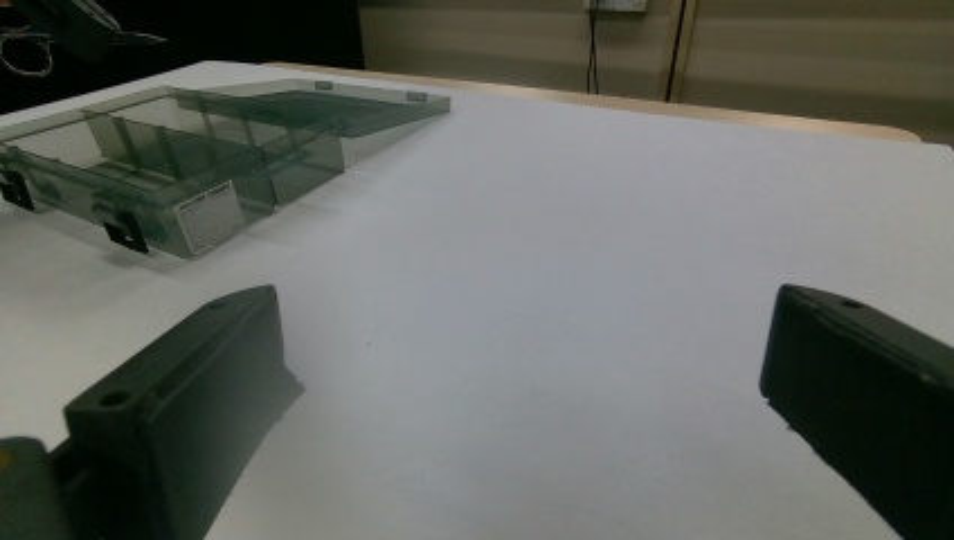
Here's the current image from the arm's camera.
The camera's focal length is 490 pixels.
1. narrower than 0.02 m, the white label located at (210, 219)?
no
2. Depth of the white label located at (210, 219) from the viewer? Measure in metres. Number only.
0.257
